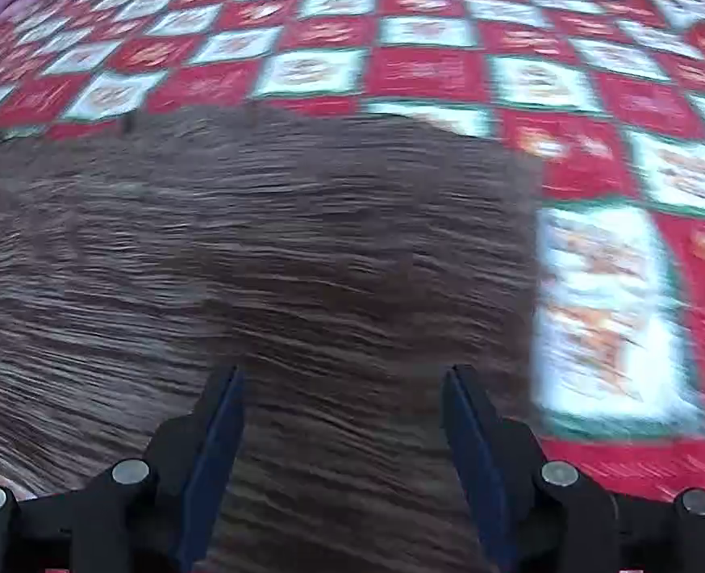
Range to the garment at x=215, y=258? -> Roughly 0.24 m.
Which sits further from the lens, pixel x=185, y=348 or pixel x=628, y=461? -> Looks like pixel x=185, y=348.
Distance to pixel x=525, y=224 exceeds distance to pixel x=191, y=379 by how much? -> I'd say 0.05 m.
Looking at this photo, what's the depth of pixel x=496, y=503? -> I'd say 0.07 m.
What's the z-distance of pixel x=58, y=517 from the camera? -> Close to 0.07 m.
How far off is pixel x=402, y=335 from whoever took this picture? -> Pixel x=402, y=335 sits about 0.20 m away.
